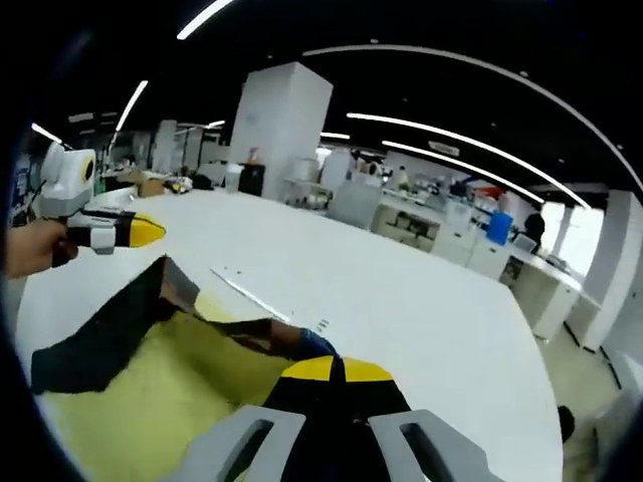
Pixel (x=253, y=145) closer than 1 m to the lens? -> No.
Which one's nearer, the white pillar @ (x=276, y=131) or the strip @ (x=246, y=293)? -> The strip.
Guess how far pixel (x=439, y=329) is from the lens. No need to be exact. -> 0.4 m.
Tell me the distance between the camera and pixel (x=351, y=259). No need to be exact. -> 0.6 m.
How far does the camera sit from pixel (x=403, y=343)? No need to be exact. -> 0.3 m.
